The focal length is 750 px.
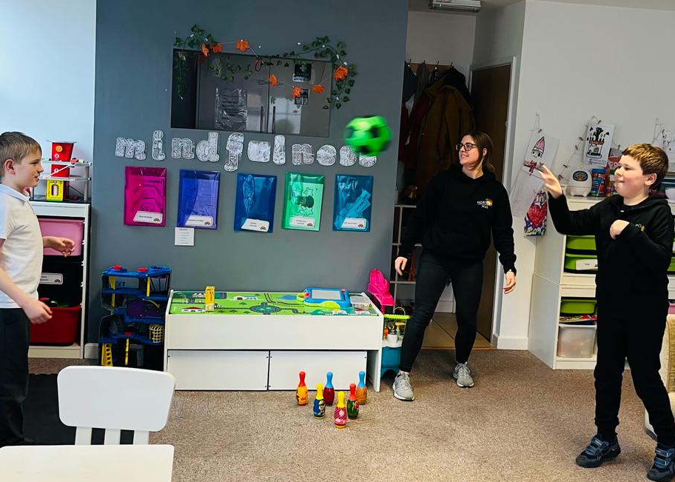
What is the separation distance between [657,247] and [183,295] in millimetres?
2552

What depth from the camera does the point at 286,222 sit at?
176 inches

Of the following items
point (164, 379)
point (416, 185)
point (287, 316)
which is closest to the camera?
point (164, 379)

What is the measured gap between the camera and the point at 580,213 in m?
3.25

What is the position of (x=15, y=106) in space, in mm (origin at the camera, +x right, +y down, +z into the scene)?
(-1987, -828, 4614)

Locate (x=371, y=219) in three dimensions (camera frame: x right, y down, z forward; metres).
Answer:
(0.20, -0.13, 4.54)

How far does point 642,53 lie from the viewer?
493 centimetres

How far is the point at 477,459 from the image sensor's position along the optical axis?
3.33 m

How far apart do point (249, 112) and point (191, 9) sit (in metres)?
0.70

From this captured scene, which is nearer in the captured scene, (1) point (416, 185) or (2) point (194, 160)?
(2) point (194, 160)

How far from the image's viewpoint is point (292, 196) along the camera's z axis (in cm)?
445

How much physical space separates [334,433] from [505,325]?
1.94 meters

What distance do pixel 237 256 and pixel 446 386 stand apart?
144cm

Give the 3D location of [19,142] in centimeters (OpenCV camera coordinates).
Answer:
(-115, -36, 271)

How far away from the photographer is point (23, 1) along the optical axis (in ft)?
14.9

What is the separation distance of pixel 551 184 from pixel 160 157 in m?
2.27

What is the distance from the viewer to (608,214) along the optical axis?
3143 mm

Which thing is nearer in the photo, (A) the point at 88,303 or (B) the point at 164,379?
(B) the point at 164,379

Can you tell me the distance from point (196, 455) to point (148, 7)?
8.11ft

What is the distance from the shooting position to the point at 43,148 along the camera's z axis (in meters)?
4.65

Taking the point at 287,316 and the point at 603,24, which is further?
the point at 603,24

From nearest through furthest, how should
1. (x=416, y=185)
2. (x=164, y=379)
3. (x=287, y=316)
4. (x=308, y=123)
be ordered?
(x=164, y=379) → (x=287, y=316) → (x=308, y=123) → (x=416, y=185)

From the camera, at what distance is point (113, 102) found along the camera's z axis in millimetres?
4232
